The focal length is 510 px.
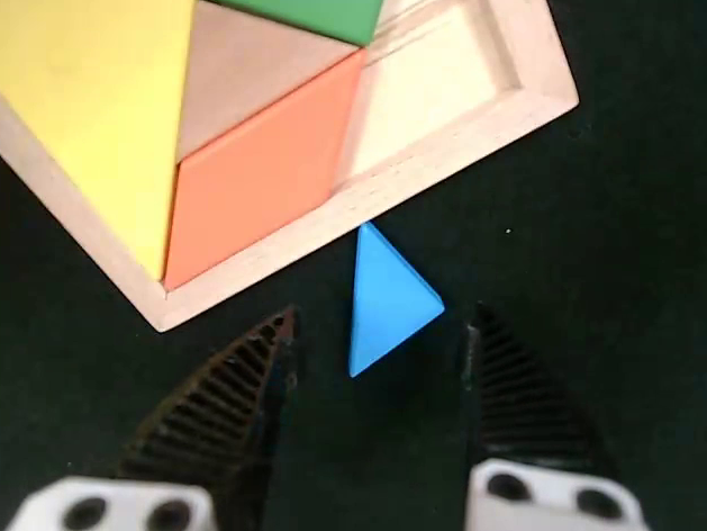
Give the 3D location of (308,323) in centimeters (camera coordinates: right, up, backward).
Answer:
(-1.3, -1.7, -15.0)

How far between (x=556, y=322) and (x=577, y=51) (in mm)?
77

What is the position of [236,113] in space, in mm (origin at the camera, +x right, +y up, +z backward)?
(-27, 35, -116)

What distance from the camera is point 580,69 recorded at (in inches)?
4.89

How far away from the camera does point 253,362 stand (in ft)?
0.354

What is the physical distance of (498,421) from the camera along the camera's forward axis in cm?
9.1

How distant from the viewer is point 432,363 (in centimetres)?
16.0

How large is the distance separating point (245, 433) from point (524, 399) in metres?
0.051

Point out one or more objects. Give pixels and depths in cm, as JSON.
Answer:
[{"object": "tray", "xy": [443, 152], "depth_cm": 12.6}, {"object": "blue triangle", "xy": [387, 304], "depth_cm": 14.5}, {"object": "black table", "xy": [623, 277], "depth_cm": 15.1}]

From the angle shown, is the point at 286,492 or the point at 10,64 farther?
the point at 286,492

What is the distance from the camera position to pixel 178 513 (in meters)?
0.074

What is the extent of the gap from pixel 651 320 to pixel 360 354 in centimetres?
9.0

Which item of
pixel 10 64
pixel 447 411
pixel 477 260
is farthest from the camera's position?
pixel 447 411

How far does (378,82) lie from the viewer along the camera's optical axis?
121mm

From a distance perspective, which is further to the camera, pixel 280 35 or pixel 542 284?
pixel 542 284

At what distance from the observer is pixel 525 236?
143 millimetres

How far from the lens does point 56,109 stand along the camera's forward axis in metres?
0.114

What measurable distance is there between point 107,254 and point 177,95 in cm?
4.6
